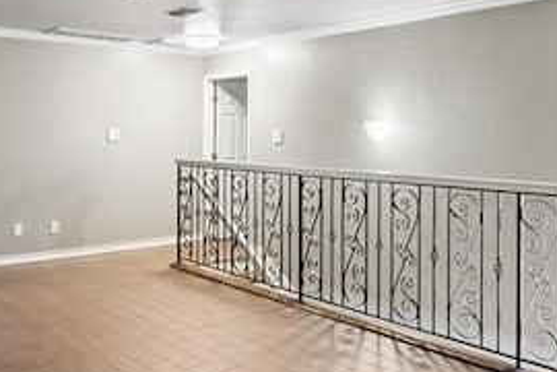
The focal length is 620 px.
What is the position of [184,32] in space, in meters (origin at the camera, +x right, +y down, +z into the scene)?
(-1.02, -1.66, 6.50)

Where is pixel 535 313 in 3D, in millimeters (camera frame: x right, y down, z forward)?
(1968, 969, 5125)

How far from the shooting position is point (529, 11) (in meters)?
4.96

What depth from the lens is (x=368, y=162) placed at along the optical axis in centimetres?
622

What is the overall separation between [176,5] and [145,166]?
2799mm

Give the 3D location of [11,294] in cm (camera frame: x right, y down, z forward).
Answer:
(-233, 93, 525)

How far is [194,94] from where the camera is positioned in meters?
8.02

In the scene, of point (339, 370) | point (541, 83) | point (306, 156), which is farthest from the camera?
point (306, 156)

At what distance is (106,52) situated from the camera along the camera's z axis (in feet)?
23.2

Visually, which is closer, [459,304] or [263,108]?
[459,304]

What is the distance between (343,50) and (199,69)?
2383 millimetres

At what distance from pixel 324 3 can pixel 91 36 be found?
2.84 meters

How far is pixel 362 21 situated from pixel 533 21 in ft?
5.41

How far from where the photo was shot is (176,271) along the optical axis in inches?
246

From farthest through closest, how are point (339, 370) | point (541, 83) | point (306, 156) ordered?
1. point (306, 156)
2. point (541, 83)
3. point (339, 370)

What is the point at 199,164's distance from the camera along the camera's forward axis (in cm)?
606

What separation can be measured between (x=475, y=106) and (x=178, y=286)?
119 inches

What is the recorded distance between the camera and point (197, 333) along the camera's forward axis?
4321mm

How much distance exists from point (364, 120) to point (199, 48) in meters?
2.68

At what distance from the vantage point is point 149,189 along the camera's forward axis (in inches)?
301

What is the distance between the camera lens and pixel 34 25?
604cm

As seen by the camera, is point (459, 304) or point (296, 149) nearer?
point (459, 304)
